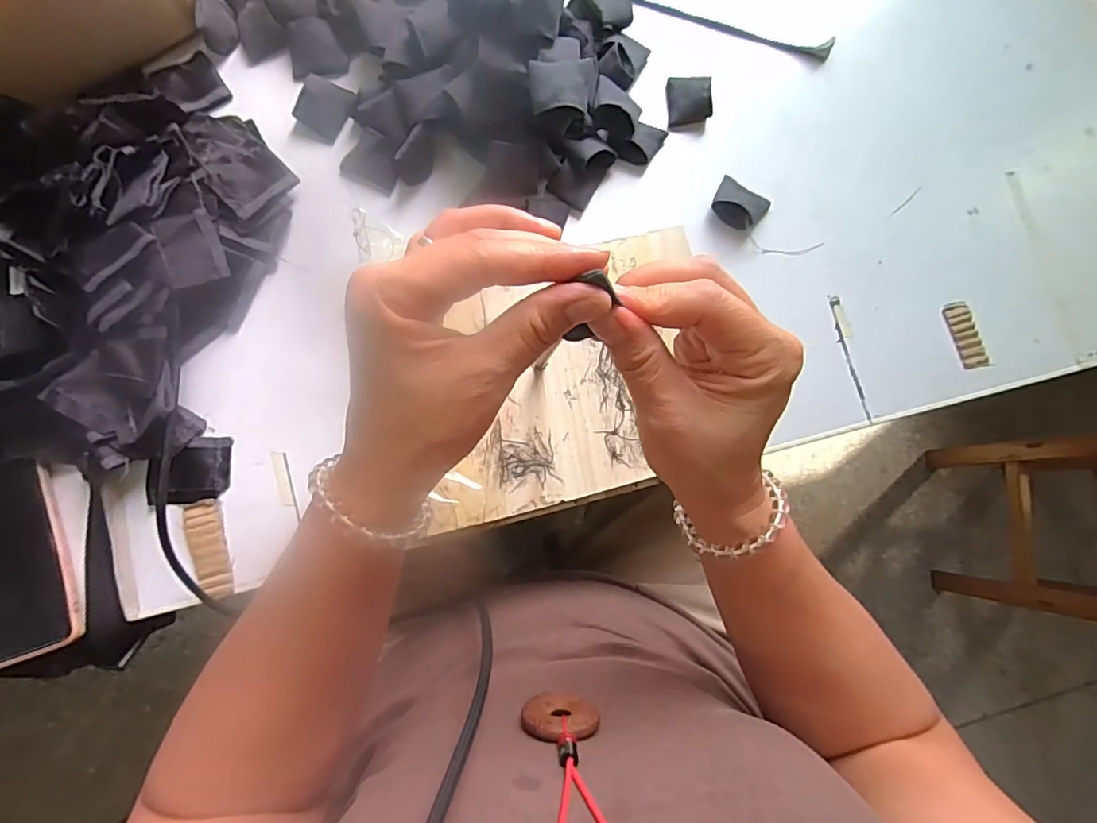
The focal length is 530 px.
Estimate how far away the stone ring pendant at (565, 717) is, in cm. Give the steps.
Edges: (520, 715), (600, 722)
Physical size ≈ 3.9 cm
Size in the image = sqrt((600 - 520)^2 + (722 - 715)^2) = 80 px
Depth = focal length * physical size / size in the image = 530 * 3.9 / 80 = 25.8 cm
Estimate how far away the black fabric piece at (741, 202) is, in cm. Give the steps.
Edges: (716, 191), (761, 219)
Physical size ≈ 4.4 cm
Size in the image = sqrt((761 - 716)^2 + (219 - 191)^2) = 53 px
Depth = focal length * physical size / size in the image = 530 * 4.4 / 53 = 44.0 cm
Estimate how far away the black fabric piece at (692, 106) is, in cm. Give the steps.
Edges: (689, 77), (689, 126)
Physical size ≈ 4.1 cm
Size in the image = 126 - 77 = 49 px
Depth = focal length * physical size / size in the image = 530 * 4.1 / 49 = 44.3 cm
